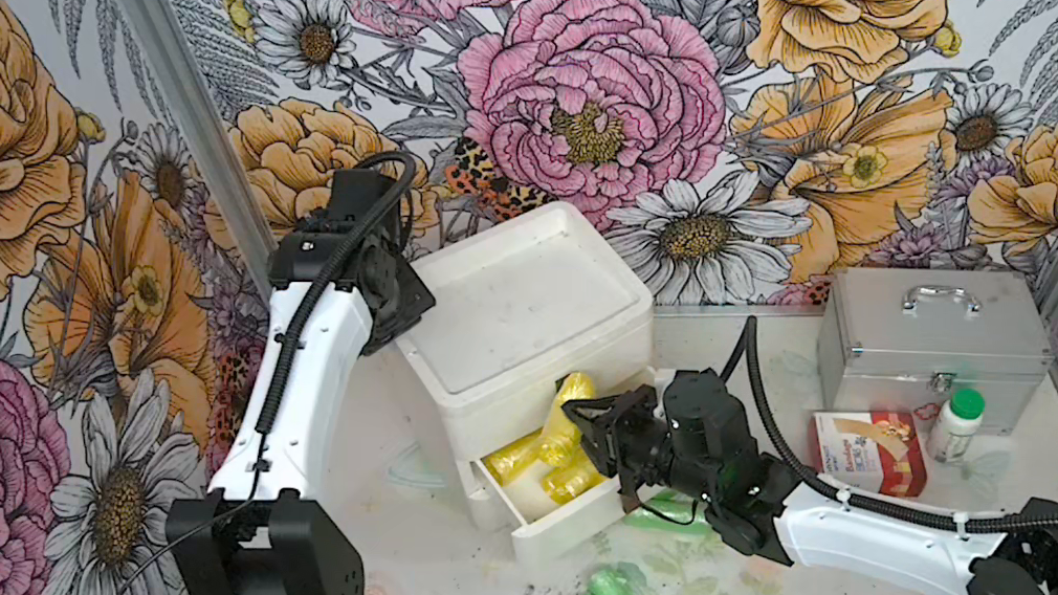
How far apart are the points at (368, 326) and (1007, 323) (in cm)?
79.4
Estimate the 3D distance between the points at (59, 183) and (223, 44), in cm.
28.1
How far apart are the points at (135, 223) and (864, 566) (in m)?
0.860
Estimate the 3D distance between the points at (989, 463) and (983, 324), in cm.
19.0
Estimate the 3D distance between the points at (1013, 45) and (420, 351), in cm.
78.4
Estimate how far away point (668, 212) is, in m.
1.137
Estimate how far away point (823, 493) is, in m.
0.625
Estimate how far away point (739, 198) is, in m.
1.122
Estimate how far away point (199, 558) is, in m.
0.498
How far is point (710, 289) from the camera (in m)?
1.259
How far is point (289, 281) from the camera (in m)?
0.600
